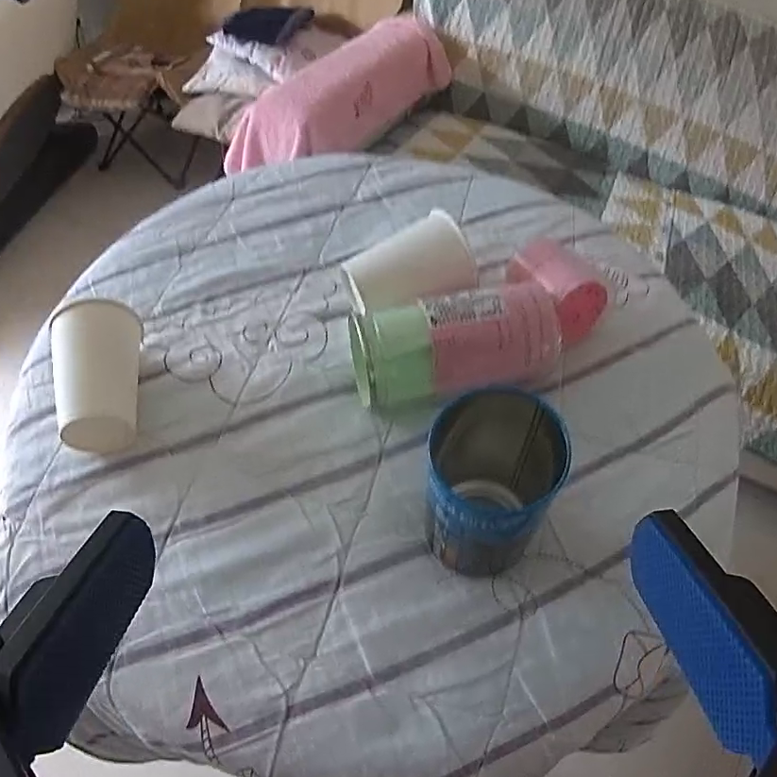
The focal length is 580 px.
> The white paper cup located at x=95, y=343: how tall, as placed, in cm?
6.6 cm
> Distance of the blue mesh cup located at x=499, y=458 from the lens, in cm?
31.3 cm
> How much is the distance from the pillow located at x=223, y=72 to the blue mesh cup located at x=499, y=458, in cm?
141.9 cm
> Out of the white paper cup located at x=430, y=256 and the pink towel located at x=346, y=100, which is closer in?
The white paper cup
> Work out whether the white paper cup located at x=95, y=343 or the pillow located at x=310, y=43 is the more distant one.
The pillow
